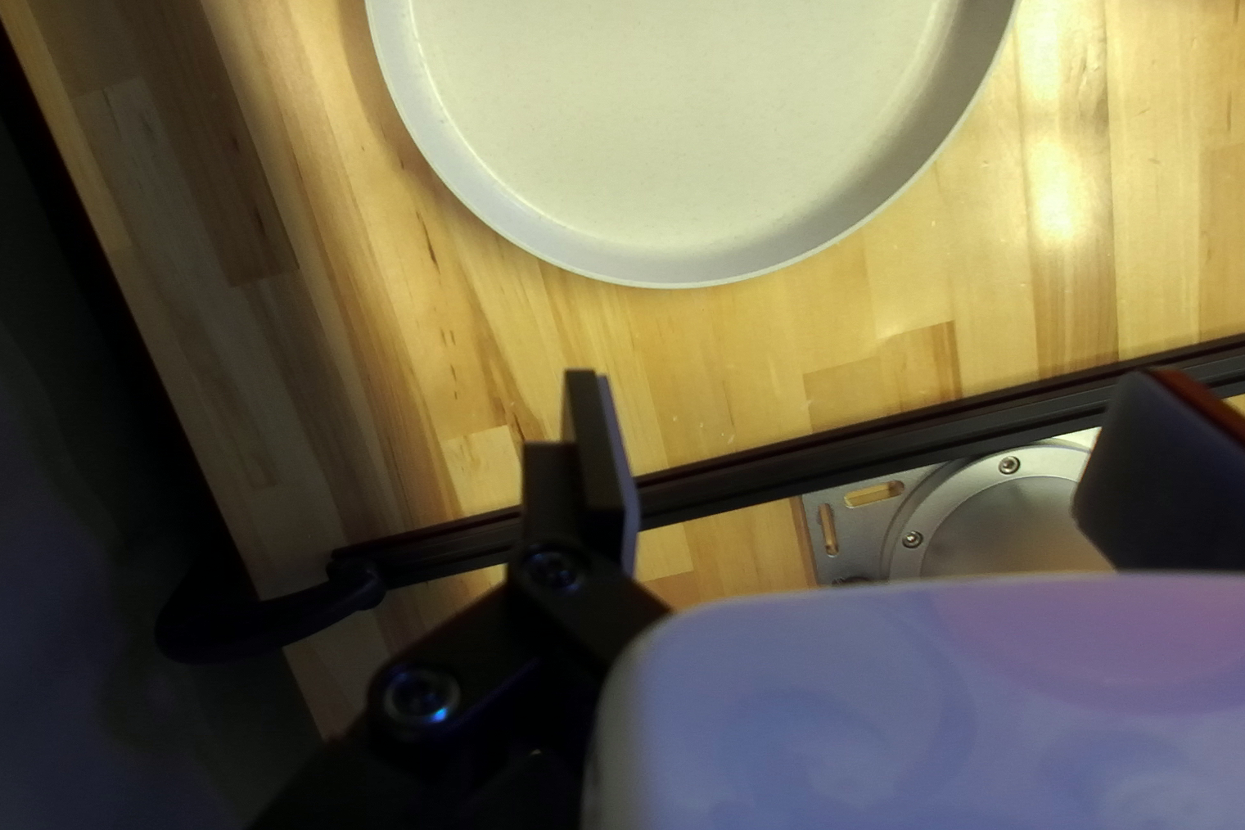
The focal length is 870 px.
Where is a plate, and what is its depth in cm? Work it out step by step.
Position in the image: (678, 104)
Opposite edges: (401, 116), (962, 116)
Span in the image = 962 − 401 = 561 px
Physical span ≈ 22.4 cm
Distance = focal length × physical span ÷ span in the image = 870 × 22.4 ÷ 561 = 34.7 cm
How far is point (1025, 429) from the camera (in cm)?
40.4
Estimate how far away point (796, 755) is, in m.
0.066
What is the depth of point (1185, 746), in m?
0.064
